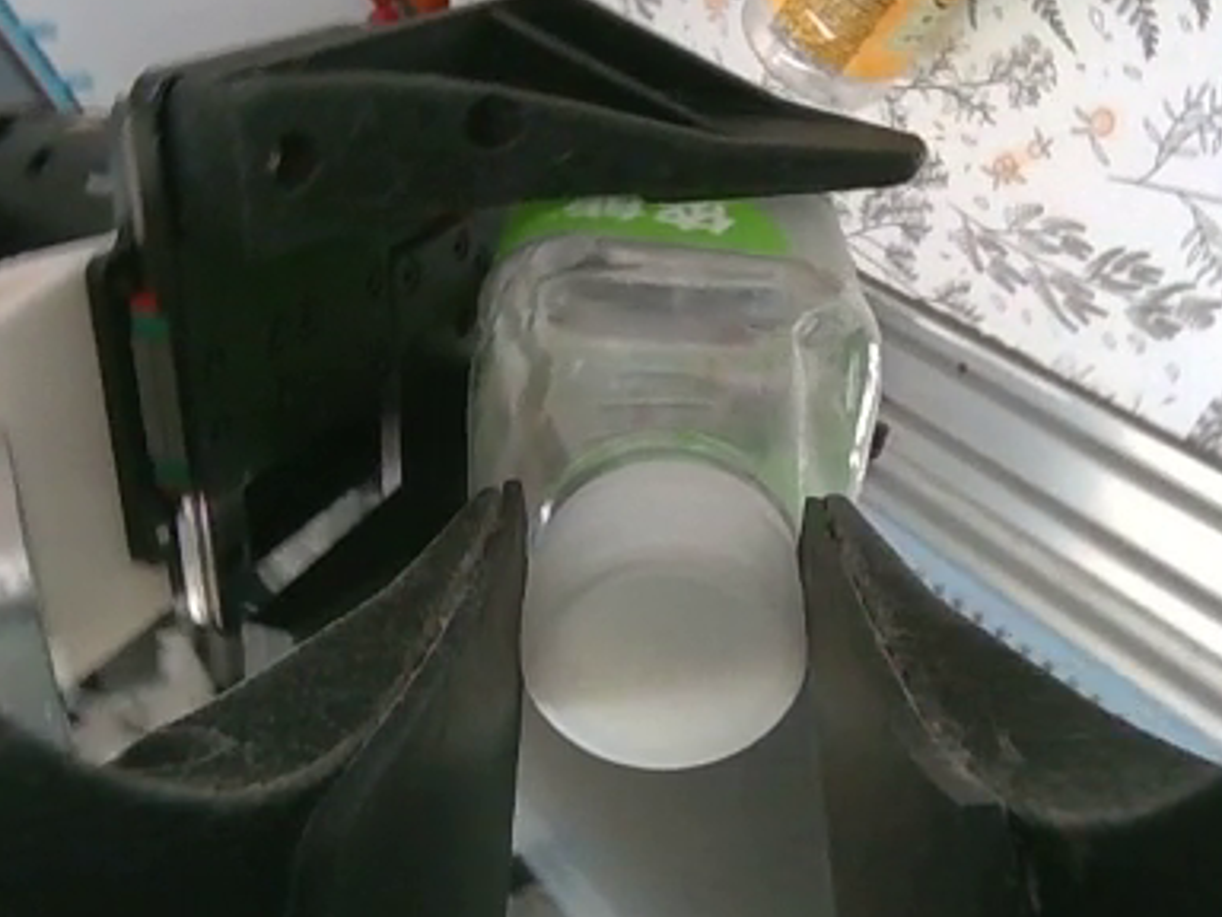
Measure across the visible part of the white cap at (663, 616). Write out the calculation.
Actual span ~ 3.5 cm
Edge pixels: (663, 456), (663, 768)
Span in pixels = 768 - 456 = 312 px
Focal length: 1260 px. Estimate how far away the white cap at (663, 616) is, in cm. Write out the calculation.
Depth = focal length * actual span / span in pixels = 1260 * 3.5 / 312 = 14.1 cm
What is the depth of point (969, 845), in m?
0.063
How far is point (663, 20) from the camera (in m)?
0.591
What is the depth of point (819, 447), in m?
0.167
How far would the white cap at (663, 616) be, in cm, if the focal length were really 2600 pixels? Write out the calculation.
Depth = focal length * actual span / span in pixels = 2600 * 3.5 / 312 = 29.2 cm
